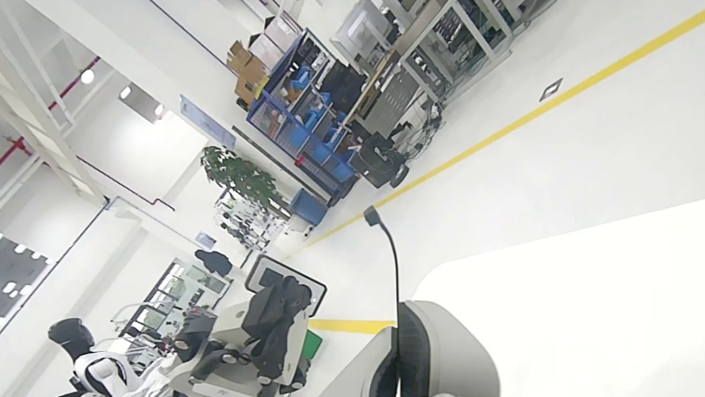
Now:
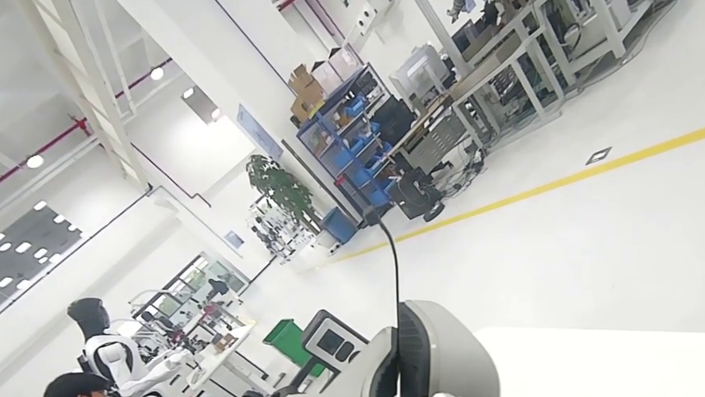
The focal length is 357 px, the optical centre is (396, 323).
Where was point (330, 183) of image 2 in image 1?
[290, 164]
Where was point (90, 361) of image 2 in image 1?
[82, 381]
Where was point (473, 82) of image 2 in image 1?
[417, 32]
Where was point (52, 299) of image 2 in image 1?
[33, 332]
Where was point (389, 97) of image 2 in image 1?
[335, 62]
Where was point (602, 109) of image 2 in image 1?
[550, 40]
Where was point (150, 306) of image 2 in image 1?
[134, 322]
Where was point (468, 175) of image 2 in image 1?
[428, 133]
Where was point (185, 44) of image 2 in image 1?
[109, 38]
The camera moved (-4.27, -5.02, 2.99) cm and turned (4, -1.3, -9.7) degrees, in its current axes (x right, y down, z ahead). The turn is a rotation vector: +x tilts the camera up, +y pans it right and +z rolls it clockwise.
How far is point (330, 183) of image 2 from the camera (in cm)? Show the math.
Same point in image 1: (290, 164)
Lens distortion: small
Corrected for the turn = (290, 164) rotated by (-4, 1.3, 9.7) degrees = (327, 180)
Shift in x = 327 - 330 = -3 px, too small to triangulate
Estimated depth ≈ 491.5 cm
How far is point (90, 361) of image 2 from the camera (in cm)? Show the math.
Same point in image 1: (82, 381)
Lens distortion: small
Corrected for the turn = (82, 381) rotated by (-4, 1.3, 9.7) degrees = (86, 353)
Shift in y = 353 - 361 = -8 px, too small to triangulate
Estimated depth ≈ 221.3 cm
